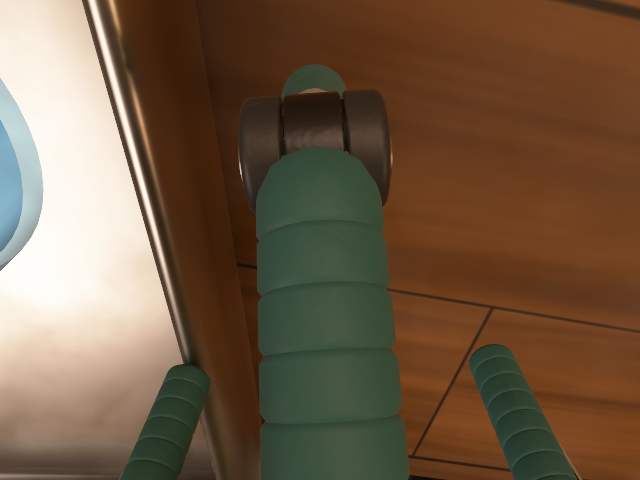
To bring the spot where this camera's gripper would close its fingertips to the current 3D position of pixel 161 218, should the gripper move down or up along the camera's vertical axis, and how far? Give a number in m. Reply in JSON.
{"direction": "up", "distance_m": 0.022}

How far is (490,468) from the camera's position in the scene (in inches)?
10.85

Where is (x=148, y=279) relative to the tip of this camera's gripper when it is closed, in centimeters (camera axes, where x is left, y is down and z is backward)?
(7.4, 0.0, -5.9)

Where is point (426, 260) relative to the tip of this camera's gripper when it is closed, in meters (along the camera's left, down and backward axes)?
(-0.042, -0.008, -0.060)

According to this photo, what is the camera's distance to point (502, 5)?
139 mm

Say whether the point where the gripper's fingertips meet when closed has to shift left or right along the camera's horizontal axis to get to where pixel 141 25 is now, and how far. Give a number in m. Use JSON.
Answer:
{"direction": "left", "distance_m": 0.040}

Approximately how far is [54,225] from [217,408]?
0.094 metres

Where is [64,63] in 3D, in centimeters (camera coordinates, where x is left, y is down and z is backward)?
(8.0, -5.5, -14.4)

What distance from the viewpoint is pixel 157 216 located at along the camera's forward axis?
0.113 m

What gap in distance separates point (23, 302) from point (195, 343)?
0.362 ft

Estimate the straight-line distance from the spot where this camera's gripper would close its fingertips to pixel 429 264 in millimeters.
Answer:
75

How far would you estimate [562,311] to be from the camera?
0.206 m

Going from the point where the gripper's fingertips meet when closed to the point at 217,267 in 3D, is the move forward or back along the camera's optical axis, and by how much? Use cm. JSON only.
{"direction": "forward", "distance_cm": 2.6}

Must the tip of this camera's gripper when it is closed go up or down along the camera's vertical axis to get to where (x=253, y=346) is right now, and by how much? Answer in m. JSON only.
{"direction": "down", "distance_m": 0.035}

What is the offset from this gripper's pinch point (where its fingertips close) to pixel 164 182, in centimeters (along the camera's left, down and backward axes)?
(4.0, -3.0, 2.2)

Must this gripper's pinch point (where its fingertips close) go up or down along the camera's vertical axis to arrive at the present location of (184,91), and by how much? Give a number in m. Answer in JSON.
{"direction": "up", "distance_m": 0.057}

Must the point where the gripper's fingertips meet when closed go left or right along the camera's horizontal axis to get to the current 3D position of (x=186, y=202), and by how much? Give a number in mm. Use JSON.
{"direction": "left", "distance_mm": 39}

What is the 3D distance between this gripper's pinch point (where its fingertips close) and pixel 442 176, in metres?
0.070

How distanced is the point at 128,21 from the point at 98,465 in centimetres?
26.7

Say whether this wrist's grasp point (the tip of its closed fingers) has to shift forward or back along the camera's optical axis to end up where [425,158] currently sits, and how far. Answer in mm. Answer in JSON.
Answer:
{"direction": "forward", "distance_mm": 35}
